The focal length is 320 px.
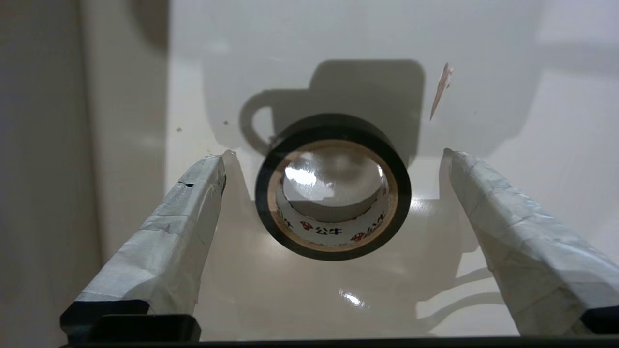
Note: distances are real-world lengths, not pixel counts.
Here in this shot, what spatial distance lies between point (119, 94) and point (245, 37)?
0.192 feet

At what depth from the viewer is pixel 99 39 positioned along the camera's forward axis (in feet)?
0.392

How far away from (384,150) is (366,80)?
1.14 inches

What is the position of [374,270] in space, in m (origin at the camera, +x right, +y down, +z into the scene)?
(0.036, 0.050, 0.173)

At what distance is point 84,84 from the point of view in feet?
0.410

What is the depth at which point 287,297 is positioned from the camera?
0.185 metres

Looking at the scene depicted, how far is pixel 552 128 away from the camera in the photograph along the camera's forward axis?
0.437ft

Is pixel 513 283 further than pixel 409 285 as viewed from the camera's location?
No

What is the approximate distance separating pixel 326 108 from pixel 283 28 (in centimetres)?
3.5

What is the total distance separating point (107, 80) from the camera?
12.7cm

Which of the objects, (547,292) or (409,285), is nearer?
(547,292)

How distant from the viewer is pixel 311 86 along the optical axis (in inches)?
5.07

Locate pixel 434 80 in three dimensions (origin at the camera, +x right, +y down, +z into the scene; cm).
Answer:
(5.0, -4.0, 12.6)

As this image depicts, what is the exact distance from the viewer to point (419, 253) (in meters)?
0.167

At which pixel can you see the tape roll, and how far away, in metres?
(333,186), 0.146 metres

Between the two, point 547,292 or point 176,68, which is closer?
point 547,292

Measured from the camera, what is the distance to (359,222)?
149mm

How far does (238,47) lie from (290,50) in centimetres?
2.0
